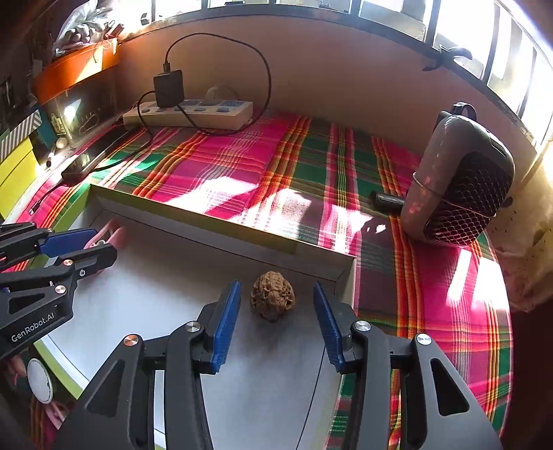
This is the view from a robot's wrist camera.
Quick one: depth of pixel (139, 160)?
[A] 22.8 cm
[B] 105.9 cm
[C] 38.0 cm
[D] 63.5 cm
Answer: [A] 22.8 cm
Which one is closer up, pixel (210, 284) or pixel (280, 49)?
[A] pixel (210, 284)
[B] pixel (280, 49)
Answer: [A] pixel (210, 284)
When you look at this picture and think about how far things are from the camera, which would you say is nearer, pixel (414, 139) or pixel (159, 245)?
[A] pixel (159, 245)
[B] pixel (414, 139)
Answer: [A] pixel (159, 245)
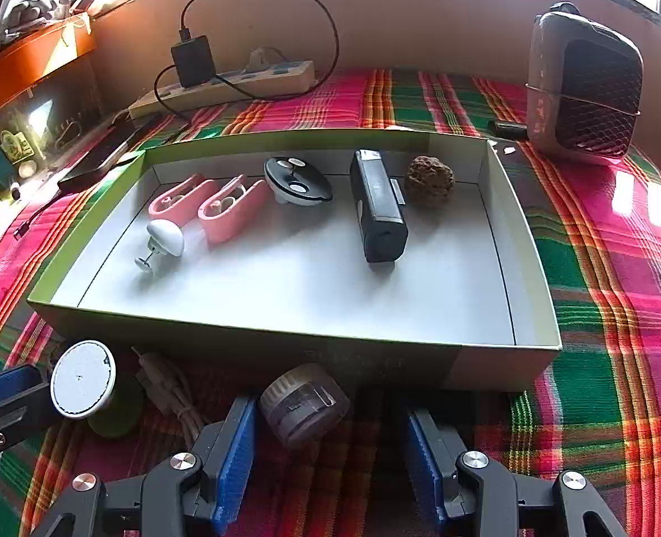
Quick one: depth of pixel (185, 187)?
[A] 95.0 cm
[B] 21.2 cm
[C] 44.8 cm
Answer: [B] 21.2 cm
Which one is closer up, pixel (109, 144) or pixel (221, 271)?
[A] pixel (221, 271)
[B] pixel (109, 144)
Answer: [A] pixel (221, 271)
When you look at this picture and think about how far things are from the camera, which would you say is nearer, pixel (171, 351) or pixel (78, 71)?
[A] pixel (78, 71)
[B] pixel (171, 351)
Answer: [B] pixel (171, 351)
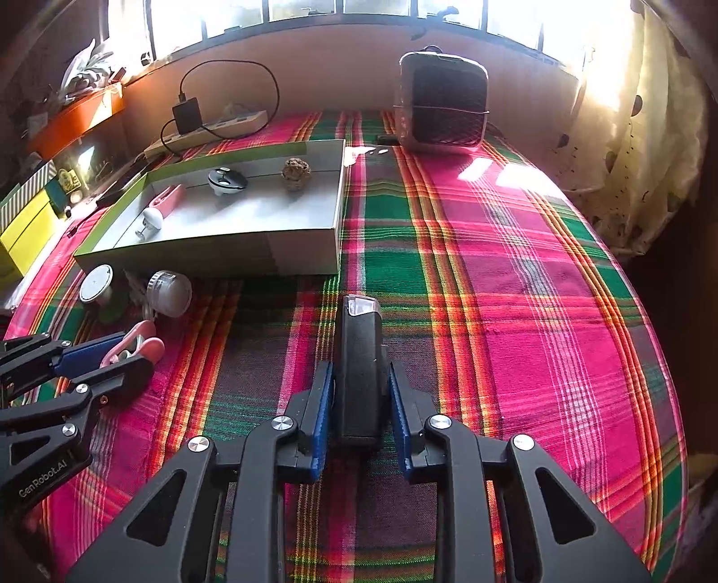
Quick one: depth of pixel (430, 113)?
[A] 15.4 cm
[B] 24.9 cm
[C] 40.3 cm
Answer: [B] 24.9 cm
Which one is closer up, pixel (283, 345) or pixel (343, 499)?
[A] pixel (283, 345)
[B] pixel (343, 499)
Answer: [B] pixel (343, 499)
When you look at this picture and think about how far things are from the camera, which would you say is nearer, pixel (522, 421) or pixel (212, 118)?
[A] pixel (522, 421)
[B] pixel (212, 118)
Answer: [A] pixel (522, 421)
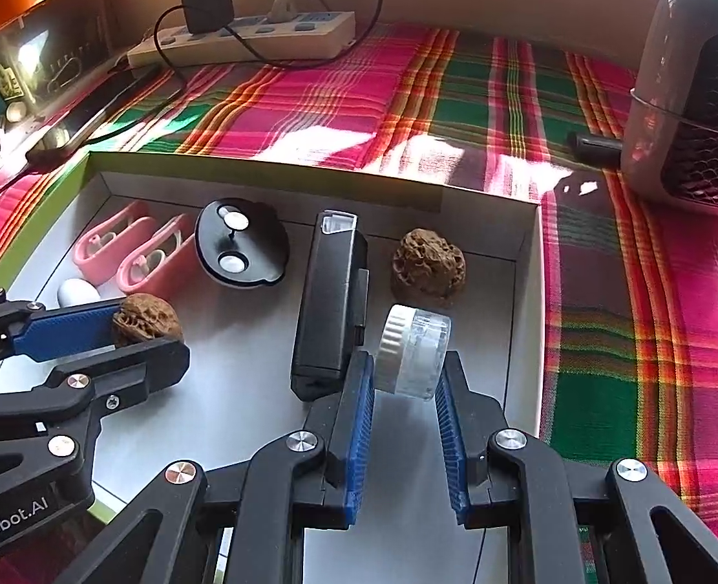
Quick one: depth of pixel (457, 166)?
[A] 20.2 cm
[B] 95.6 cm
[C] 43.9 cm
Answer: [A] 20.2 cm
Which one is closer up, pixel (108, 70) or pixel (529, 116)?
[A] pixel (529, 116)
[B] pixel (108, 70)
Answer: [A] pixel (529, 116)
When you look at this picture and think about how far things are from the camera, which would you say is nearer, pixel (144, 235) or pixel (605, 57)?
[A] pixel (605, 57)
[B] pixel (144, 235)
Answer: [B] pixel (144, 235)
